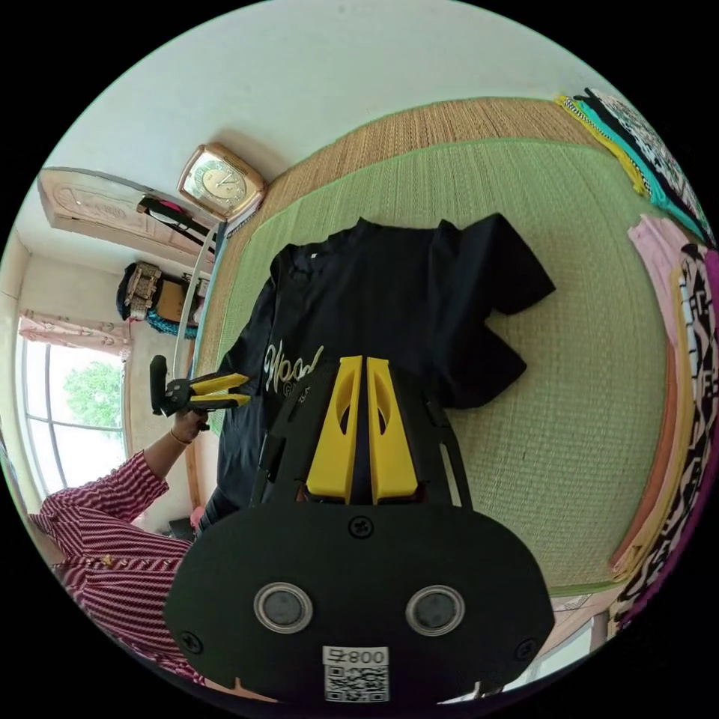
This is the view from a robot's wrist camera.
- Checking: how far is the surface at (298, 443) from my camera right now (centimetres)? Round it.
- Roughly 7 cm
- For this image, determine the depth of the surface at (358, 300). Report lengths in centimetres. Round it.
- Roughly 35 cm
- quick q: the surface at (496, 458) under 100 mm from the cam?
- No
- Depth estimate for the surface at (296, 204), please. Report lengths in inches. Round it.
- Roughly 21 in
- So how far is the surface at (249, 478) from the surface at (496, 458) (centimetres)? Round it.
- Roughly 53 cm
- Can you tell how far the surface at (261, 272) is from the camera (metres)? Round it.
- Roughly 0.57 m
